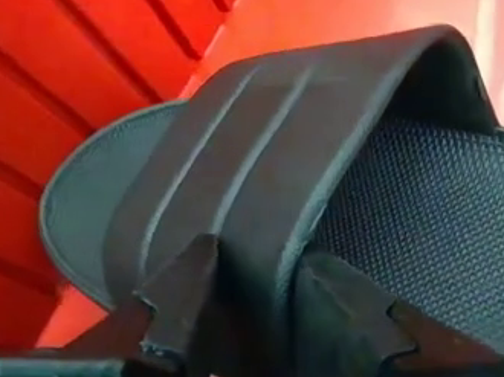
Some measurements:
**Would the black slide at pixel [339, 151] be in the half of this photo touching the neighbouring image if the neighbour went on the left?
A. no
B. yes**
A

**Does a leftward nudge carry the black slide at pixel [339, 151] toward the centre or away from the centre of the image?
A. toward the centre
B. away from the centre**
A

